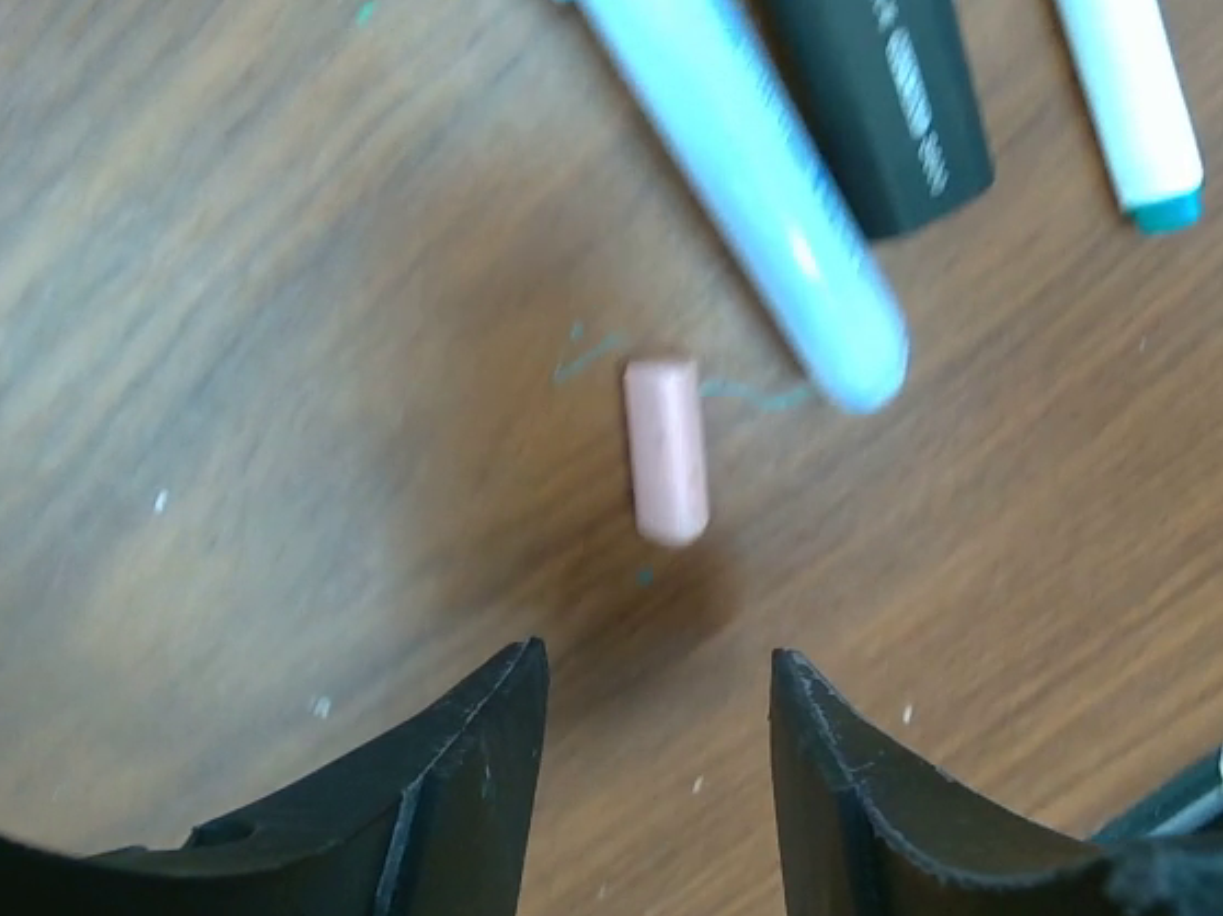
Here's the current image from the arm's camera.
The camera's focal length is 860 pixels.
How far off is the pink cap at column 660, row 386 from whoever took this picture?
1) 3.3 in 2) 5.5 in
2
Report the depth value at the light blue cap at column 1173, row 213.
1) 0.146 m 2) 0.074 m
1
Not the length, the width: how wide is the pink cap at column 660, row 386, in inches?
0.5 in
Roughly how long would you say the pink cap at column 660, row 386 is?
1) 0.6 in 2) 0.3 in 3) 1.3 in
3
